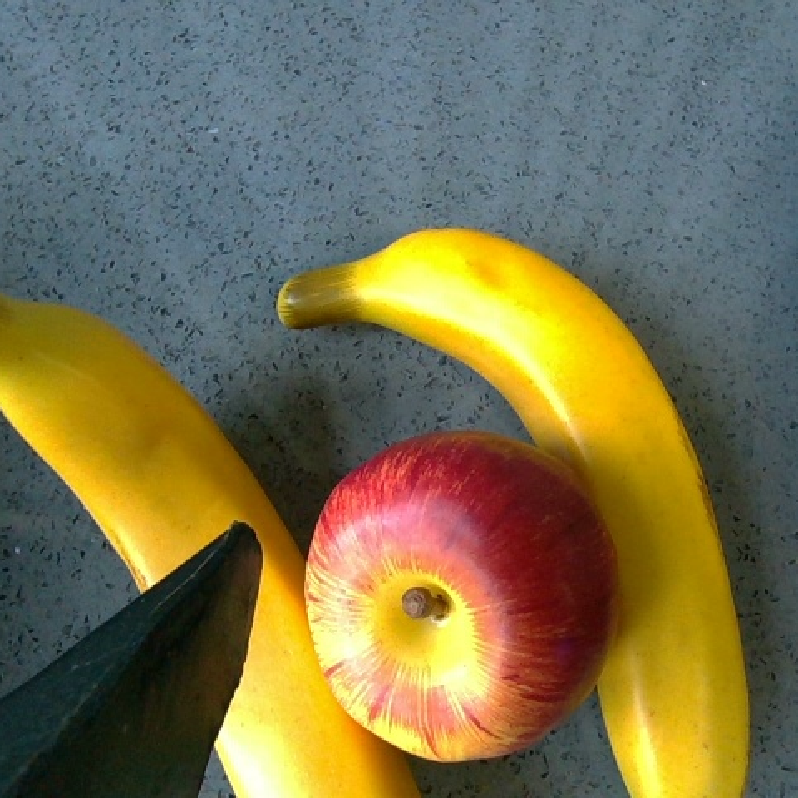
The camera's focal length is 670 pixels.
To get the banana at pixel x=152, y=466 over to the apple, would it have to go right or left in the image?
right
Up or down: where is the apple in the image relative to the banana?
down
